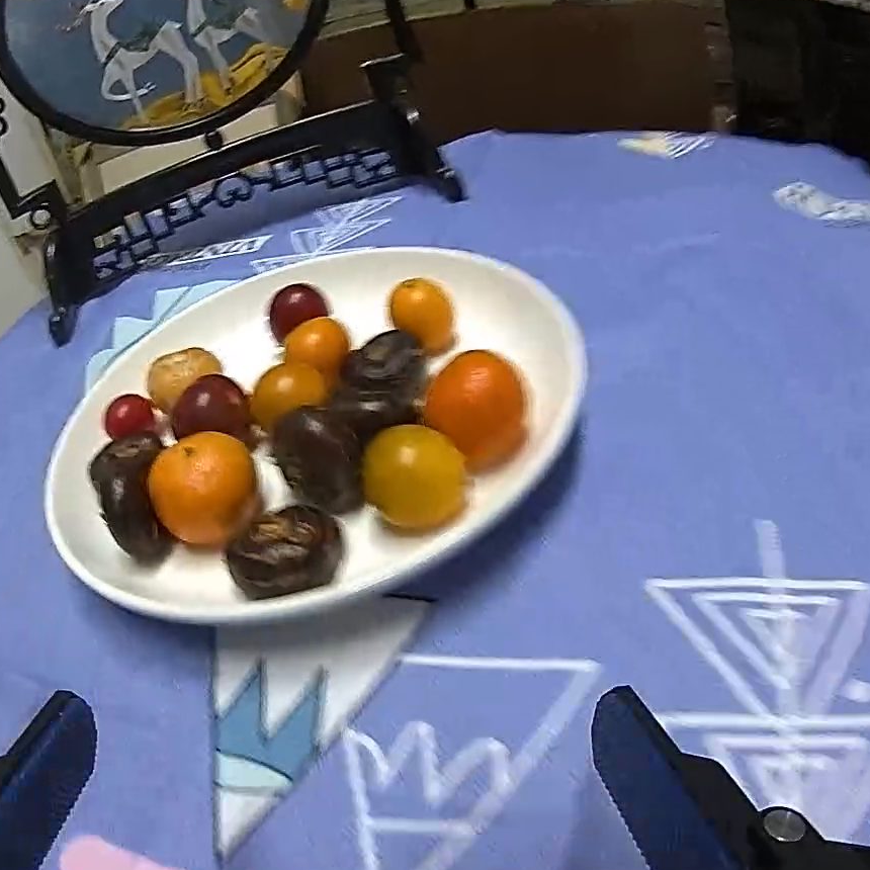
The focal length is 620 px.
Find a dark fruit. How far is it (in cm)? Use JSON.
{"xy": [284, 549], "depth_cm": 21.1}
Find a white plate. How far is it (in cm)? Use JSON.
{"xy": [544, 317], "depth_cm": 26.4}
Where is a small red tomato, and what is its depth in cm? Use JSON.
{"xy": [131, 413], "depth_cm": 29.7}
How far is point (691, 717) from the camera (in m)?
0.16
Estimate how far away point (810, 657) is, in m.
0.16
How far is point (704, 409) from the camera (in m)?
0.24
